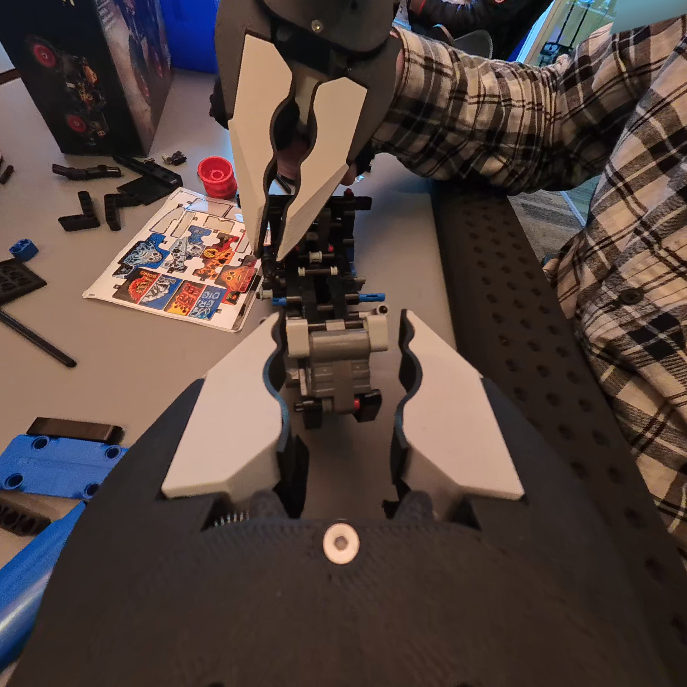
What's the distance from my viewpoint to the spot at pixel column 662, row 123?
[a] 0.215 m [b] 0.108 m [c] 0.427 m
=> [a] 0.215 m
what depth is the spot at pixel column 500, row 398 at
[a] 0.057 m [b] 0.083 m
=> [b] 0.083 m
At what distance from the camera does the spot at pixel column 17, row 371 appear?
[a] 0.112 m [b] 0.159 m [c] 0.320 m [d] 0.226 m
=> [b] 0.159 m
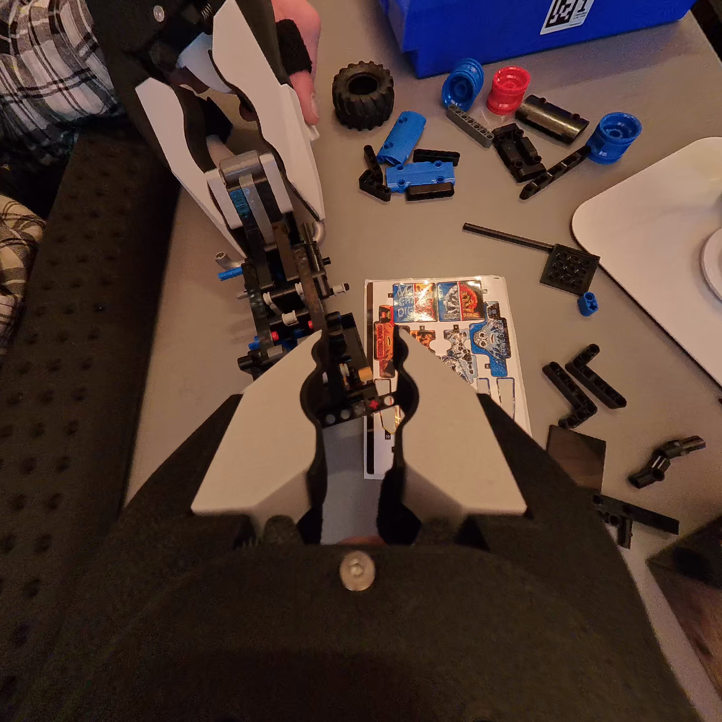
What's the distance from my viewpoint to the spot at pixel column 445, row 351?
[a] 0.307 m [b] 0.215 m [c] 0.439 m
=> [b] 0.215 m
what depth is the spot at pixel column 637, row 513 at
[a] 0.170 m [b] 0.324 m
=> [a] 0.170 m
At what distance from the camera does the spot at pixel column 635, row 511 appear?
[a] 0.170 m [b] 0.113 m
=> [a] 0.170 m
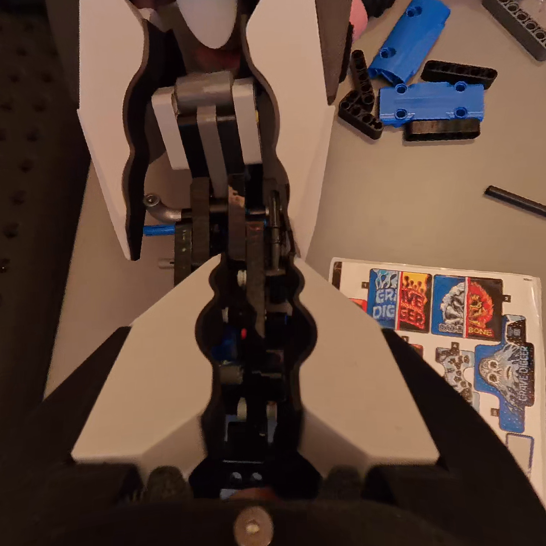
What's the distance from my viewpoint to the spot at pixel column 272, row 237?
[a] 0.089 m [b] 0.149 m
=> [b] 0.149 m
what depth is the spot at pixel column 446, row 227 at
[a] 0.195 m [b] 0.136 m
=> [a] 0.195 m
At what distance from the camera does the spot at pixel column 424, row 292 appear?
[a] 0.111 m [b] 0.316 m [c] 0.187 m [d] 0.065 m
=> [c] 0.187 m
